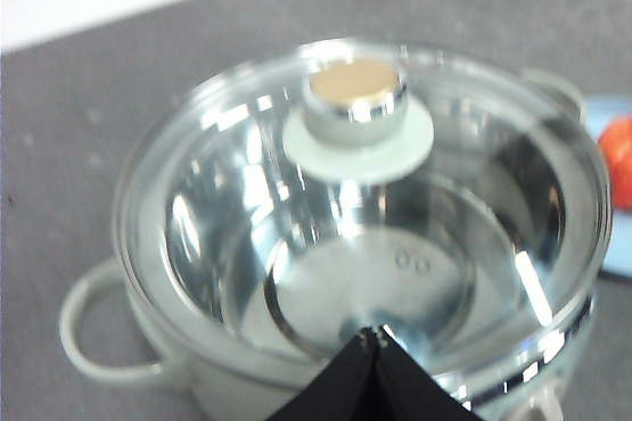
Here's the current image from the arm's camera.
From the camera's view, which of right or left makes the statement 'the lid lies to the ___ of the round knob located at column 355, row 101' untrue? left
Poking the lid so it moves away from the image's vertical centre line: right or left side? left
